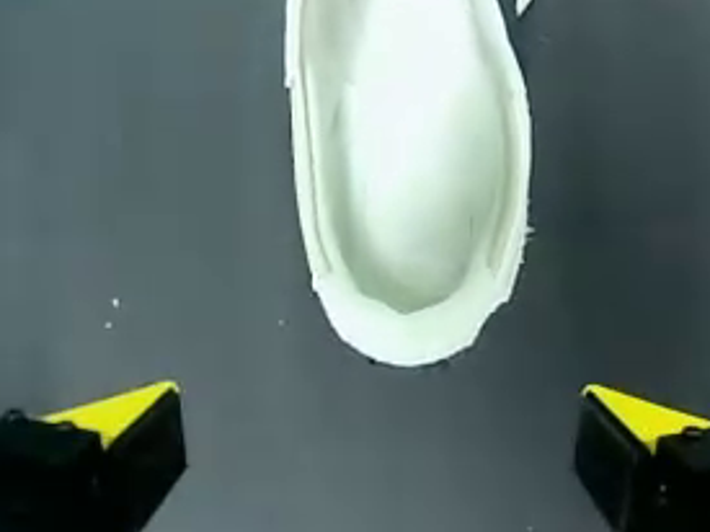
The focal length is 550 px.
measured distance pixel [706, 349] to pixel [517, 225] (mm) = 159
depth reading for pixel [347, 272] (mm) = 183
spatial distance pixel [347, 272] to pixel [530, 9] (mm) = 168
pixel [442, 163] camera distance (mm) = 212
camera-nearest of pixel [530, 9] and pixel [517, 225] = pixel [517, 225]
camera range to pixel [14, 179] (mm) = 289
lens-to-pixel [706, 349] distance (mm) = 242
